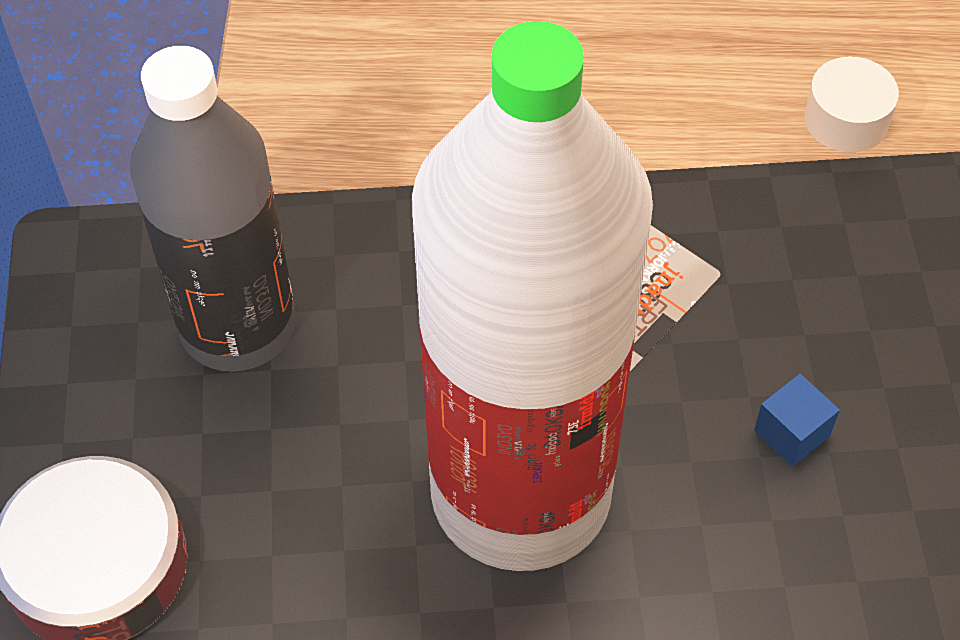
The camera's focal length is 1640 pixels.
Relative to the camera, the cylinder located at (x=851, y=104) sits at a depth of 89.0 centimetres.
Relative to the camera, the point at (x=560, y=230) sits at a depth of 56.2 centimetres.
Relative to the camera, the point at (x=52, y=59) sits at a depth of 210.5 centimetres.
